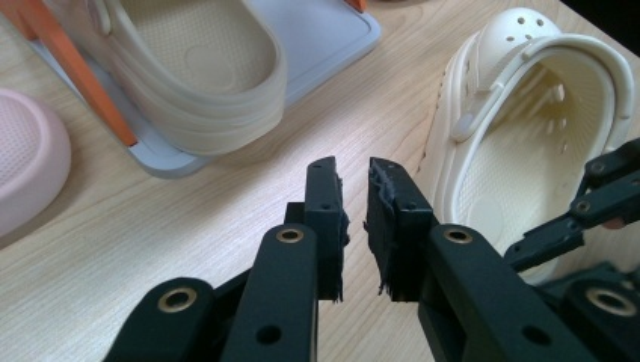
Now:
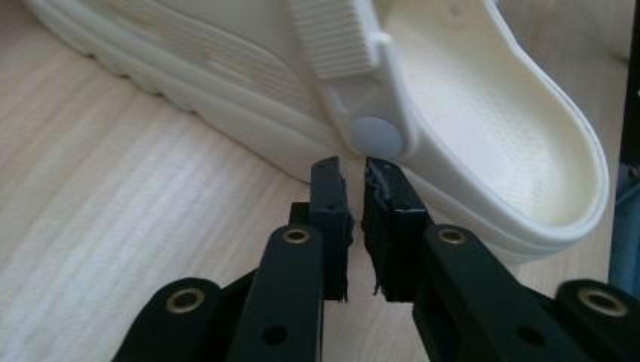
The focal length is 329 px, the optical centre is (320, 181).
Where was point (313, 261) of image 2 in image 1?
on the gripper
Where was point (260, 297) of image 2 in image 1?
on the gripper
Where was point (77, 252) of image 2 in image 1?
[356, 236]
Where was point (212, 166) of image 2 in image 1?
hidden
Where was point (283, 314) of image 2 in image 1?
on the gripper
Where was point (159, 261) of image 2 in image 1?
hidden
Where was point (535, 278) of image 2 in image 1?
hidden
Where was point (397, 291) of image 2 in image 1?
on the gripper
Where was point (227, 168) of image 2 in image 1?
hidden
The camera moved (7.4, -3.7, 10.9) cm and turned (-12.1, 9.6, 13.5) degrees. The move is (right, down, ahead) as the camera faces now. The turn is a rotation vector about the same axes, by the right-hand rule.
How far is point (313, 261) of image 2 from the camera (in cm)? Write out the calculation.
Same point in image 1: it moves with the camera, so can't triangulate
Depth ~ 6.6 cm
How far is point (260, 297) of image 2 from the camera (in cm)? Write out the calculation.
Same point in image 1: it moves with the camera, so can't triangulate
Depth ~ 5.7 cm
